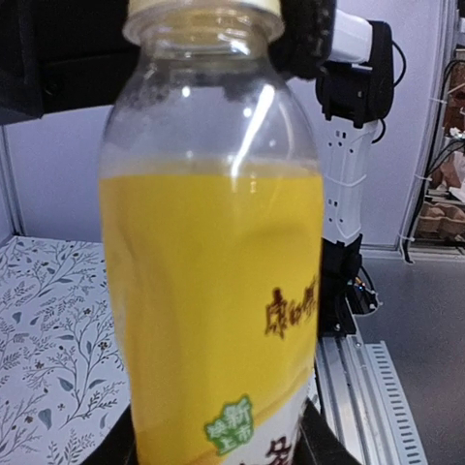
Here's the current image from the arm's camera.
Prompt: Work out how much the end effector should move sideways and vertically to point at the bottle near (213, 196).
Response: left: 0 in; up: 3 in

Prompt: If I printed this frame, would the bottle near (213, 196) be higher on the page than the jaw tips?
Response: yes

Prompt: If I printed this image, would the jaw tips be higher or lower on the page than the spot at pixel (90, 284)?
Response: lower

